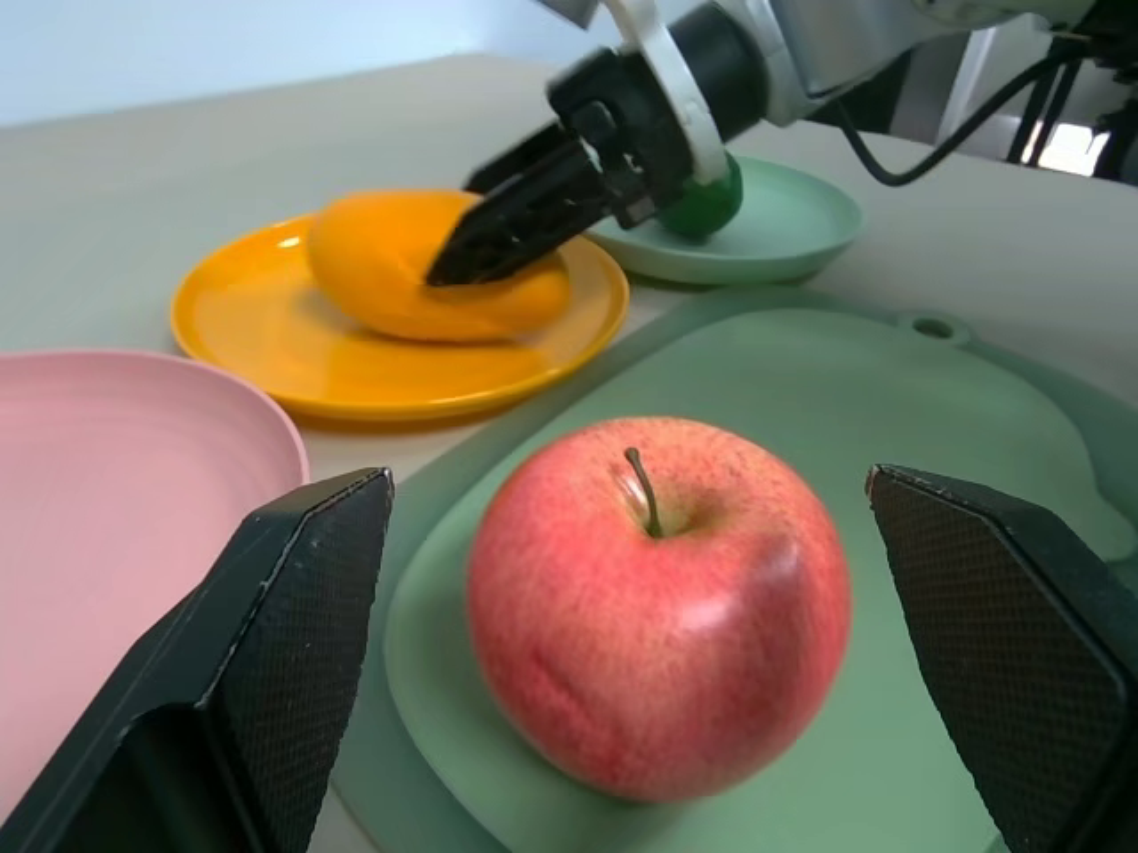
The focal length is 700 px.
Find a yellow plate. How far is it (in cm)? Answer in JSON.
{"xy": [251, 315], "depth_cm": 30.0}
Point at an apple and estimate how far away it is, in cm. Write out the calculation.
Location: (658, 581)
Opposite edges: (481, 519), (828, 693)
Size in the image = √((828 − 481)² + (693 − 519)²) = 388 px
Real size ≈ 6.8 cm
Depth = focal length × real size / size in the image = 700 × 6.8 / 388 = 12.3 cm
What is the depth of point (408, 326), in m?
0.28
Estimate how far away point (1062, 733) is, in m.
0.06
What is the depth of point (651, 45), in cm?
23.9
